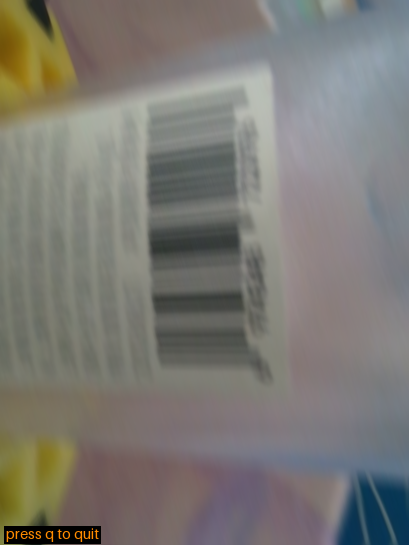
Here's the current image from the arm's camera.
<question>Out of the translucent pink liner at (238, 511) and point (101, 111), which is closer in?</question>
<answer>Point (101, 111)</answer>
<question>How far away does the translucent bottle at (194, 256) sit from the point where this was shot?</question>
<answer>49 millimeters</answer>
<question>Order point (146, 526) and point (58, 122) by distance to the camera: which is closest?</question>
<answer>Point (58, 122)</answer>
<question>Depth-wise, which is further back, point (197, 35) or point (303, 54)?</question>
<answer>Point (197, 35)</answer>
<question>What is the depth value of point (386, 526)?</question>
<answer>236 millimeters</answer>
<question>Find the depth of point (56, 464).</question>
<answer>69 millimeters</answer>
